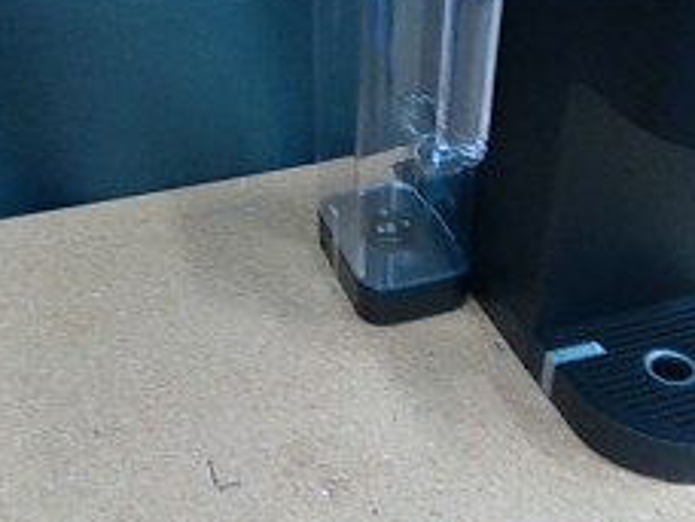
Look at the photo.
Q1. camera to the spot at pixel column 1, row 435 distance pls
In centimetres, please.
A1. It's about 53.1cm away.

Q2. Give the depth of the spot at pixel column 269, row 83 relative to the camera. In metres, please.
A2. Roughly 0.723m from the viewpoint.

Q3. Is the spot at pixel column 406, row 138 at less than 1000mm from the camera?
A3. yes

